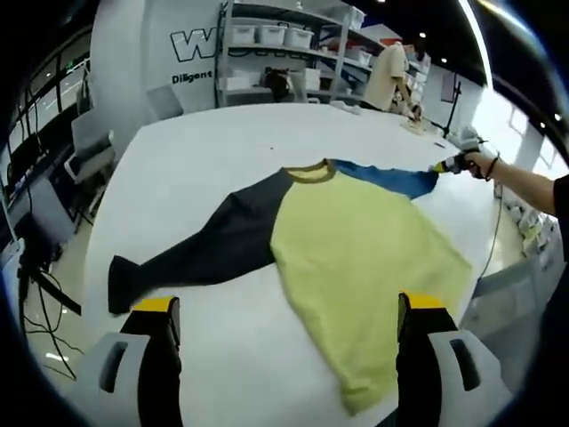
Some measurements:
Between point x=383, y=166 and the shirt at x=356, y=249, the greater distance from the camera belongs to point x=383, y=166.
Depth comparison of the white table at x=204, y=151 and point x=352, y=346: the farther is the white table at x=204, y=151.
In this image, point x=158, y=167 is behind point x=372, y=356 by roughly 23.7 cm.
Straight-line distance, the shirt at x=356, y=249 to point x=352, y=346: 14.5 cm.
The distance from the camera to point x=261, y=96 is 204.7 cm.
From where the picture was taken, point x=334, y=349 is about 16.6 cm away.
The camera is separated from point x=313, y=361 by 15.7 cm.
